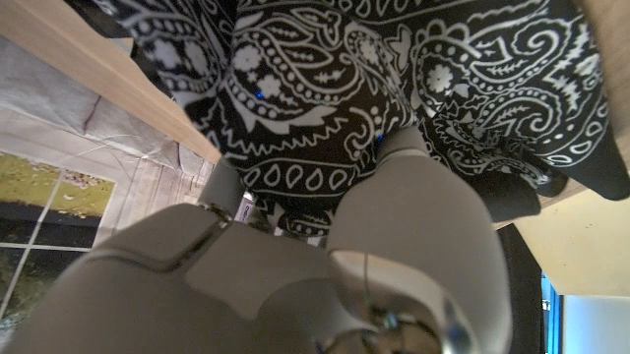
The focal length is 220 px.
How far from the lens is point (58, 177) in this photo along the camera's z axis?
384mm

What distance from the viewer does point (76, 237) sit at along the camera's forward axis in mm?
402
